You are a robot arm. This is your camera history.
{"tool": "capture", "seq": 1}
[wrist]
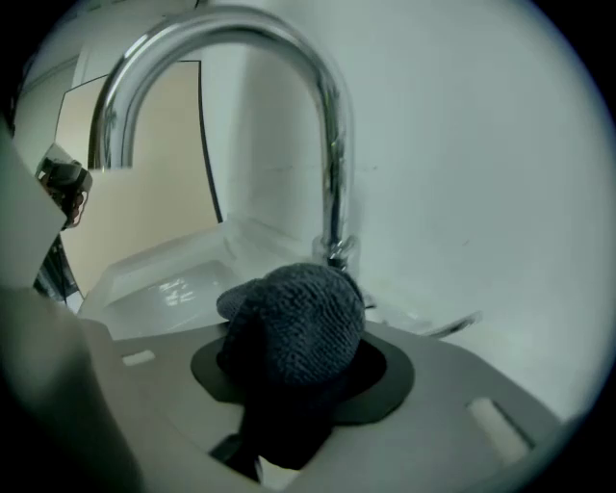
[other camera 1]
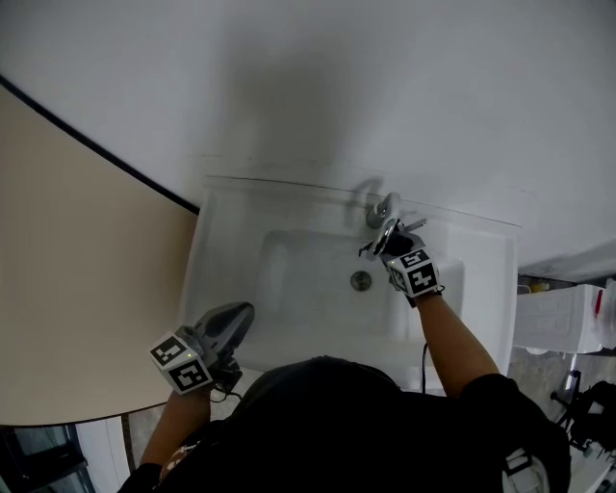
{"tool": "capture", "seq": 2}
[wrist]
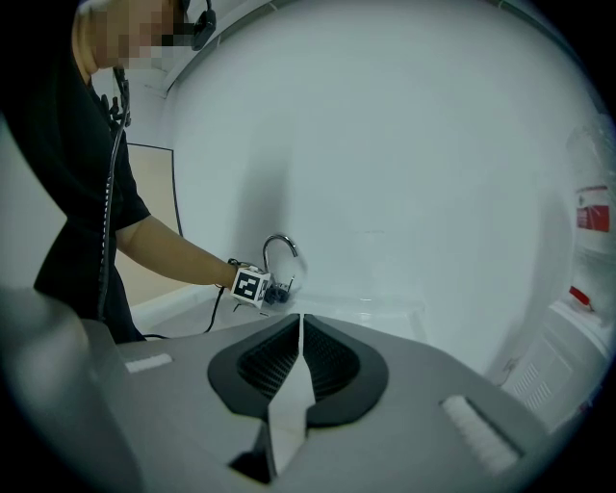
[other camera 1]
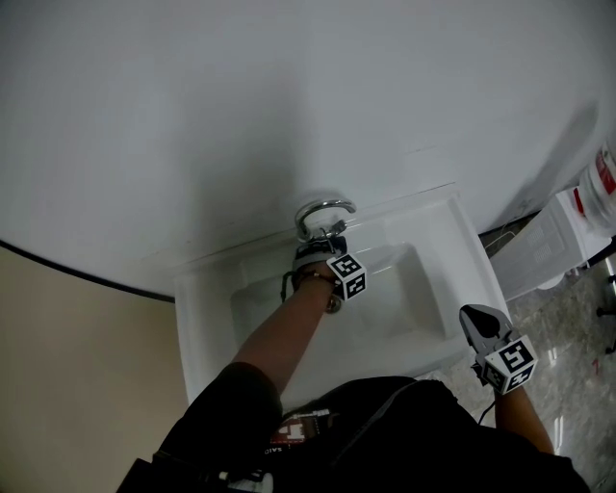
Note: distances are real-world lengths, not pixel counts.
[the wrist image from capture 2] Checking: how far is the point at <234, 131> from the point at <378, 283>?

Roughly 91.3cm in a straight line.

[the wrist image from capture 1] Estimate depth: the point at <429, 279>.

Close to 12.4cm.

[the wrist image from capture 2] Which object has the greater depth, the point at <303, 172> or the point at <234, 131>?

The point at <234, 131>, it's more distant.

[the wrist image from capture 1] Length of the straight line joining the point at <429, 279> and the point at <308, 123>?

I'd say 24.9cm.

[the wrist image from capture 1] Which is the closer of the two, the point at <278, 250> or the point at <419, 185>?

Should be the point at <419, 185>.

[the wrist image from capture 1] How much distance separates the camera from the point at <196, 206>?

I'd say 64.8cm.

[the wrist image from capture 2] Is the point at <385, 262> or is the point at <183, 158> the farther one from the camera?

the point at <183, 158>

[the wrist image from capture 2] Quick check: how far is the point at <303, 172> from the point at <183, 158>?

101.5cm

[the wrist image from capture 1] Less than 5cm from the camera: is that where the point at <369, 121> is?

nope

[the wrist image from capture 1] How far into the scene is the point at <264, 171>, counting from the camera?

29.5cm or so.

